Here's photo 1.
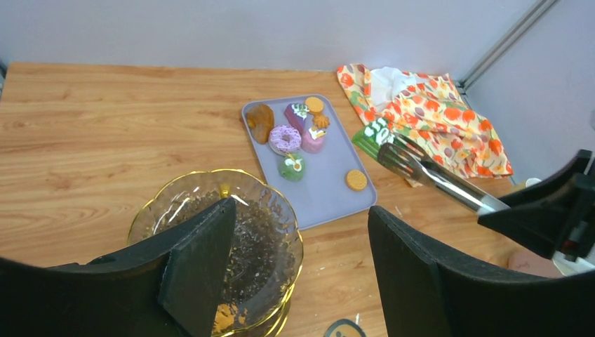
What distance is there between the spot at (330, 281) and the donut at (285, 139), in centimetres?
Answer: 29.5cm
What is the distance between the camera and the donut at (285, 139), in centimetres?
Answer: 64.0cm
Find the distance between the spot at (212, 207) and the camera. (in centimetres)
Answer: 12.9cm
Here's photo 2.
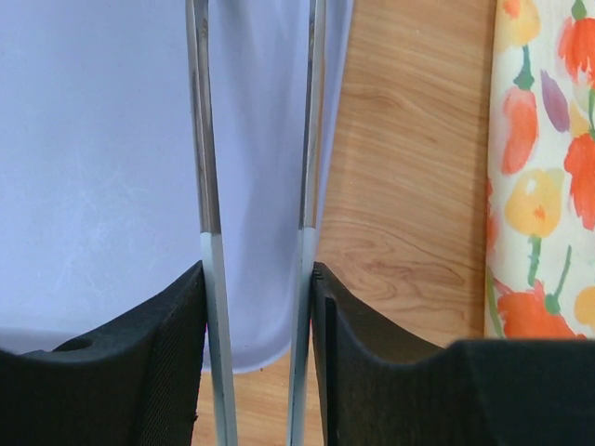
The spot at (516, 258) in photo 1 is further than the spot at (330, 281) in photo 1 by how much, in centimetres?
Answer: 10.1cm
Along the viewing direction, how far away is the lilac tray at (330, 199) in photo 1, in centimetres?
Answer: 62.0cm
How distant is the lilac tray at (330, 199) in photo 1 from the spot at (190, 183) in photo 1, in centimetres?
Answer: 36.4cm
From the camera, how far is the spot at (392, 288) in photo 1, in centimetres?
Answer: 10.7cm
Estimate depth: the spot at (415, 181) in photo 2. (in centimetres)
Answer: 20.2cm
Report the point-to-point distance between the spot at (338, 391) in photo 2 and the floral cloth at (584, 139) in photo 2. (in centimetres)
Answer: 19.4cm
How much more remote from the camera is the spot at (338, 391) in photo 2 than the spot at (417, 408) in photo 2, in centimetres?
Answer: 3.2cm
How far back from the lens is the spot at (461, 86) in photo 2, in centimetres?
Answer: 19.6cm
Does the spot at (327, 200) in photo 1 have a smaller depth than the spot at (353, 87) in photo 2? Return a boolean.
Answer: false
